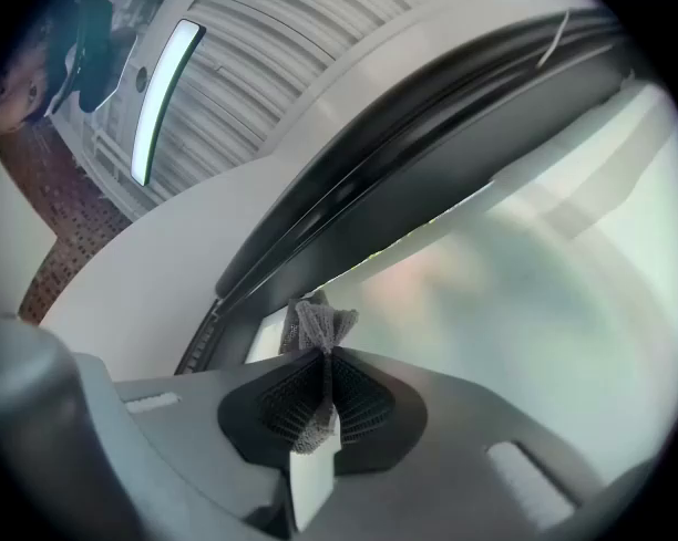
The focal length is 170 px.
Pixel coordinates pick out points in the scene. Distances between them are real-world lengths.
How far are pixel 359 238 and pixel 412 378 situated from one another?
5.24 inches

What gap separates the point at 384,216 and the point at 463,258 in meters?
0.08

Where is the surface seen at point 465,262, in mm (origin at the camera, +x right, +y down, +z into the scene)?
(92, -5, 105)

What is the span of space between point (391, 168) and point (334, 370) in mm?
146

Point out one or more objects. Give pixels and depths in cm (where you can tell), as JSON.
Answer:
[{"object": "ceiling lamp", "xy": [162, 83]}, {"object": "cloth", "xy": [320, 324], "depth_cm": 11.0}]

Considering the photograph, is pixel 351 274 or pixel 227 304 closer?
pixel 351 274

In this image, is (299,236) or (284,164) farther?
(284,164)

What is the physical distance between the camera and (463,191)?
0.13 m

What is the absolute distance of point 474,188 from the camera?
0.403 ft

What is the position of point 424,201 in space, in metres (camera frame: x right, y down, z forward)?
(0.078, -0.062, 0.136)

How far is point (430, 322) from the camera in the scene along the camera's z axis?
10.1cm

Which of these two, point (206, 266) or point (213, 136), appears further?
point (213, 136)

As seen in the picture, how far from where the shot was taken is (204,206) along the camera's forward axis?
394 millimetres

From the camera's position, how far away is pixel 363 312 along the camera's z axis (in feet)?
0.49

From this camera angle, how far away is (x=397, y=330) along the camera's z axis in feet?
0.38

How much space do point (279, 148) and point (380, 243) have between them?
112.6cm

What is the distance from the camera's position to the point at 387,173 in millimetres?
114

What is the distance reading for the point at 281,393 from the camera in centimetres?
6.4
